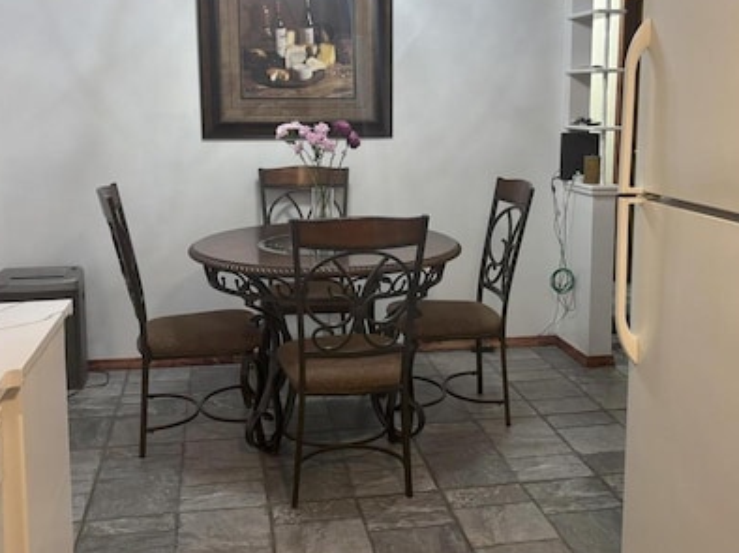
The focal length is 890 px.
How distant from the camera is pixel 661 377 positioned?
2.03m

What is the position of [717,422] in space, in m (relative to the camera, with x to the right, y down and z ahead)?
(0.71, 0.30, 1.81)

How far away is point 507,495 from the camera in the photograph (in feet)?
10.4

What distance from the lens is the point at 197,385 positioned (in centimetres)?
440

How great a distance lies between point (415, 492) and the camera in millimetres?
3208

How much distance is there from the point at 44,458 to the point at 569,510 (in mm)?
1774

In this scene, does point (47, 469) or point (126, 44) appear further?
point (126, 44)

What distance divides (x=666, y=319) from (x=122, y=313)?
3.21 metres

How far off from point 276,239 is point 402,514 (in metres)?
1.28

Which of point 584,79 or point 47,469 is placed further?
point 584,79

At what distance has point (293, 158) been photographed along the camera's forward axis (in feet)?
14.8

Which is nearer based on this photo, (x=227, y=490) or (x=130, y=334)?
(x=227, y=490)

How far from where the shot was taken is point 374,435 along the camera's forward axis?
3.71 metres

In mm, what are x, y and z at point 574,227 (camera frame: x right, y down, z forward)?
(1082, -257, 4647)

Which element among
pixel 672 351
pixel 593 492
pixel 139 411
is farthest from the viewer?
pixel 139 411

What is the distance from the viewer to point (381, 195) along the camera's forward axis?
463 cm

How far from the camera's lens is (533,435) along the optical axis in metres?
3.70

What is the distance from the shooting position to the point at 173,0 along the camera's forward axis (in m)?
4.30

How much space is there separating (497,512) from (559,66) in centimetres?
259

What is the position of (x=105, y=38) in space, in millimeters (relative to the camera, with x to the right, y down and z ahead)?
(-1261, -1145, 4304)

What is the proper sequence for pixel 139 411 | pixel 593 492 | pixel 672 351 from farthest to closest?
pixel 139 411 > pixel 593 492 > pixel 672 351

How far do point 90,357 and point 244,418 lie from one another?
1.10m

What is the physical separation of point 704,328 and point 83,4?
3.47 meters
